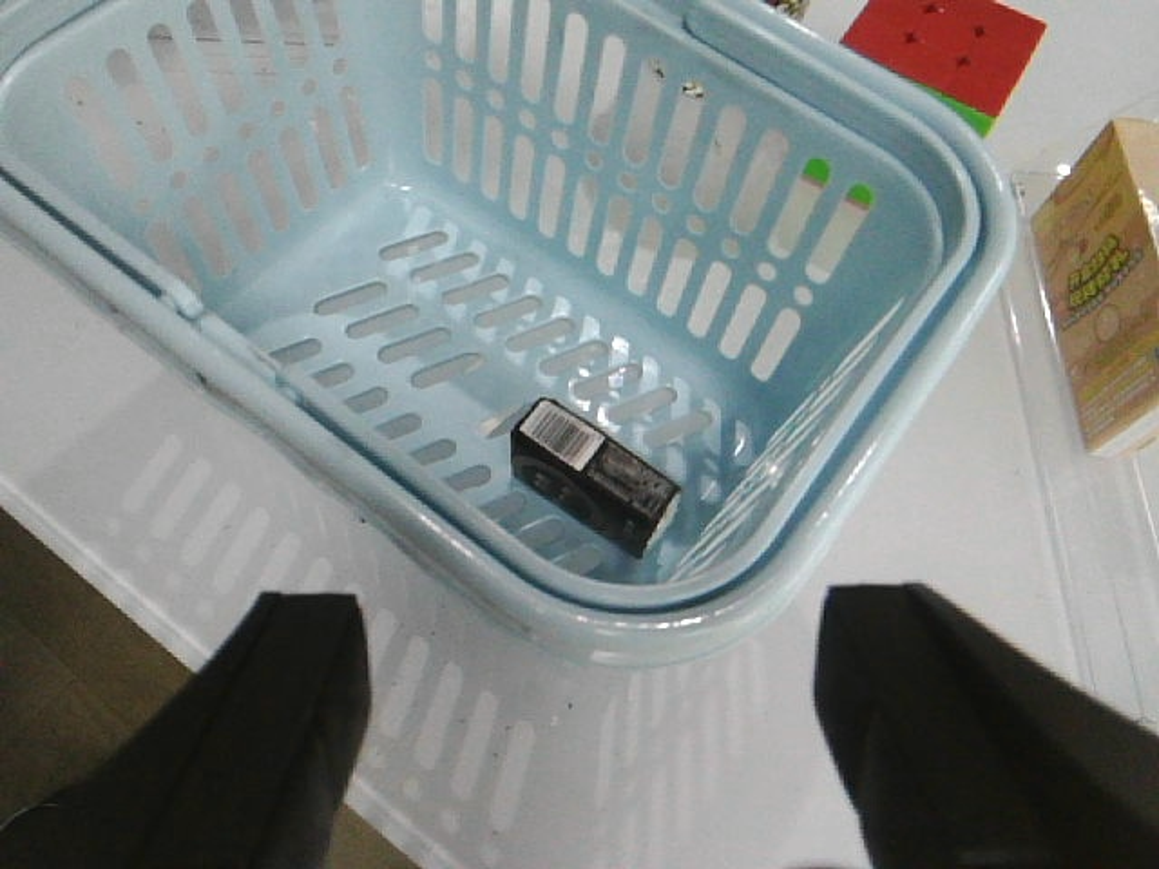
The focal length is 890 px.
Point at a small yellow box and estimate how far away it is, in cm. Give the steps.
Position in the image: (1096, 225)
Endpoints: (1095, 140), (1095, 453)
Size in pixels = 453 - 140 = 313 px
Actual size: about 16.5 cm
Depth = focal length * actual size / size in pixels = 890 * 16.5 / 313 = 46.9 cm
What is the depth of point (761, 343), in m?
0.416
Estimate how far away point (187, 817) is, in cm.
7.3
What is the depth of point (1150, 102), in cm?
59.0
